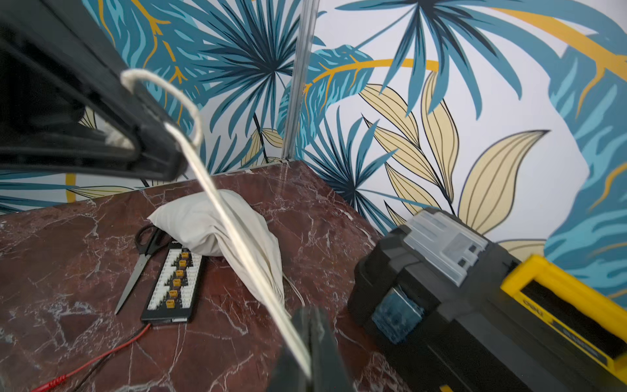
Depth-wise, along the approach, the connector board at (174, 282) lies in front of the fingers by 200 mm.
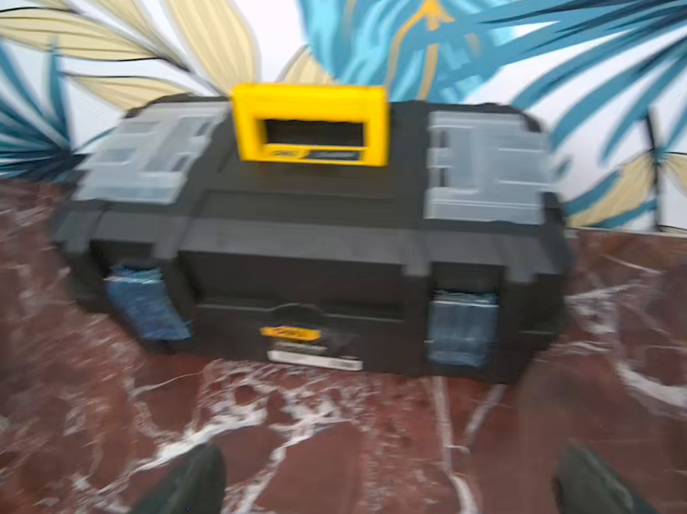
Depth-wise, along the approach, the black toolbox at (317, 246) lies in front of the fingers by 203 mm.
